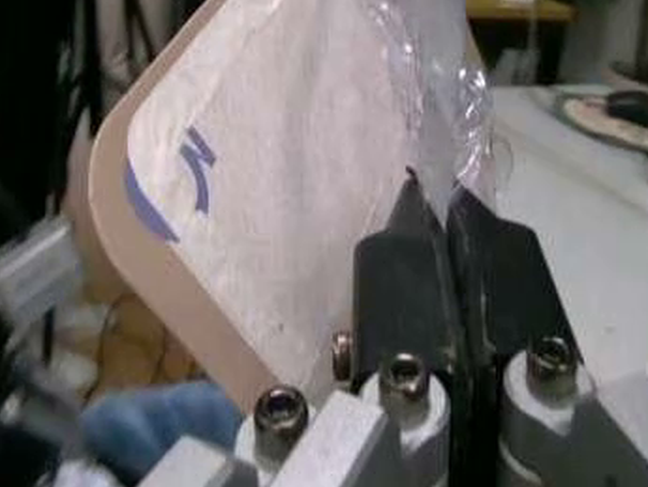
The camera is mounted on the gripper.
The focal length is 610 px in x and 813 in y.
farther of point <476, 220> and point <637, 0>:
point <637, 0>
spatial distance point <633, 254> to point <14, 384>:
57.3cm
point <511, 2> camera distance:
182.9cm
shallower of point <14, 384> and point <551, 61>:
point <14, 384>
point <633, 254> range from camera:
61.8cm
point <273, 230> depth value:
15.2cm
